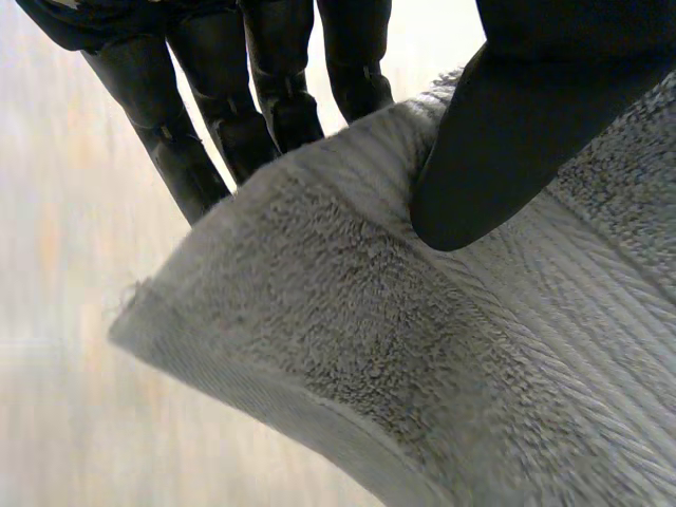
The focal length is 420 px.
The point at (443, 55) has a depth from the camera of 0.77 m.
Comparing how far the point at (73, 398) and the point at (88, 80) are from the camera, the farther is the point at (88, 80).
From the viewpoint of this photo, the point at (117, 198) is 0.53 m away.
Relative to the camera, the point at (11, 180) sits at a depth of 0.51 m.
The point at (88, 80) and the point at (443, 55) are 0.59 m apart.
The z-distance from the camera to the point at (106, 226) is 0.51 m.
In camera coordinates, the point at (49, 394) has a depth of 0.44 m.
